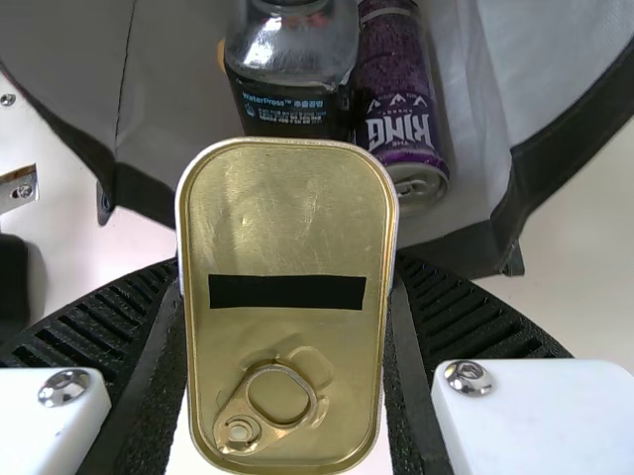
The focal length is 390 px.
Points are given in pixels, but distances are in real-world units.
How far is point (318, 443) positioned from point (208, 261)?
6.0 cm

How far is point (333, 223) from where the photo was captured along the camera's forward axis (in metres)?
0.099

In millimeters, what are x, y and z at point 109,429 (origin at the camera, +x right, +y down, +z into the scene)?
(-34, 31, 62)

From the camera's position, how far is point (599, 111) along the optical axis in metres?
0.115

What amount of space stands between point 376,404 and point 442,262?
13.9 cm

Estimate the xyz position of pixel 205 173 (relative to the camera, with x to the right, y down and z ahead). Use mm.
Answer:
(-27, -15, 94)

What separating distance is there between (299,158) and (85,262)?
0.280 metres

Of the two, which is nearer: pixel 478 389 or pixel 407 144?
pixel 478 389

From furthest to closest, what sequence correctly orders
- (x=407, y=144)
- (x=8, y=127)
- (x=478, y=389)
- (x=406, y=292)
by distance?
(x=8, y=127), (x=407, y=144), (x=406, y=292), (x=478, y=389)

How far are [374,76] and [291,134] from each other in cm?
7.0

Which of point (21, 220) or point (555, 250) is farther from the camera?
point (21, 220)

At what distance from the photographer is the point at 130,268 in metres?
0.298

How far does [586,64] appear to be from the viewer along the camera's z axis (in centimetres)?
12.0

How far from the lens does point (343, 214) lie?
0.099 m

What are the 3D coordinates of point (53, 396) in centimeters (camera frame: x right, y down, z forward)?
(-4.1, 2.5, 6.0)

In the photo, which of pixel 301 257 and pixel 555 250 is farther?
pixel 555 250

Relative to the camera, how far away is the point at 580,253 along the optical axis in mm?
253

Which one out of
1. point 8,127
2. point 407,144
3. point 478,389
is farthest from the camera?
point 8,127

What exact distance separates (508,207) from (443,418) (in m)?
0.139

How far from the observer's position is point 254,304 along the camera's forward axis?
3.99 inches

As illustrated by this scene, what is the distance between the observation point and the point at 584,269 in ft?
0.819

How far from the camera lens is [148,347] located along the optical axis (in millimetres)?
79

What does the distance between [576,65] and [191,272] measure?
13.6cm
